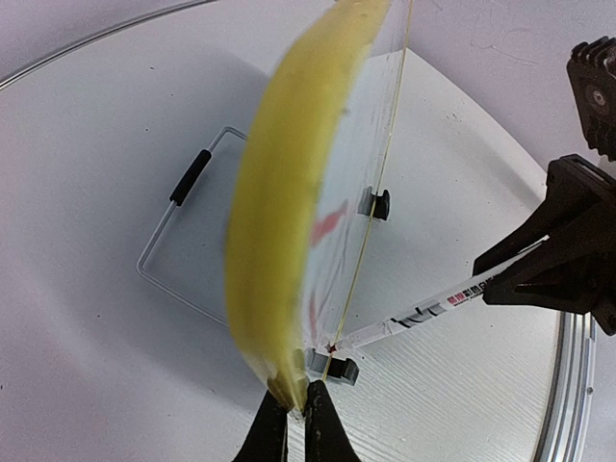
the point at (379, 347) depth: 244 millimetres
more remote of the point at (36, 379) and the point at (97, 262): The point at (97, 262)
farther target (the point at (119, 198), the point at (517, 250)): The point at (119, 198)
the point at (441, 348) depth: 263 millimetres
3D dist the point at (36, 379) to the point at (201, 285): 138 millimetres
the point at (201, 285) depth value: 222 millimetres
